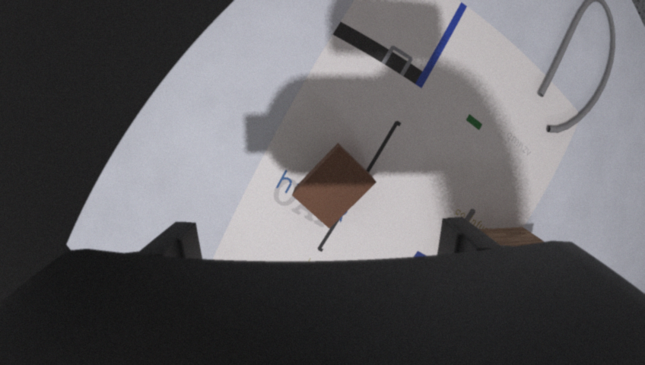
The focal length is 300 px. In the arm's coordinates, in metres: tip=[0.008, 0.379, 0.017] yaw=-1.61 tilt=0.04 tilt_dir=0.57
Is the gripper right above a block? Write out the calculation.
Block: at (333, 185)
Going straight down, the gripper lands at: (321, 176)
Error right in the image ≈ 0.008 m
Error up in the image ≈ -0.008 m
Image right, in the arm's axes = (cos(yaw), sin(yaw)) = (cos(-1.61), sin(-1.61)) = (-0.039, -0.999)
Image up, in the arm's axes = (-sin(yaw), cos(yaw)) = (0.999, -0.039)
Move = error right * image right + error up * image up = 0.008 * (-0.039, -0.999) + (-0.008) * (0.999, -0.039) = (-0.008, -0.008) m
New position = tip + move = (0.008, 0.379) + (-0.008, -0.008) = (0.000, 0.371) m
Distance to move = sqrt((-0.008)^2 + (-0.008)^2) = 0.011 m
Lined up (within 0.02 m)? 0.011 < 0.02, so yes
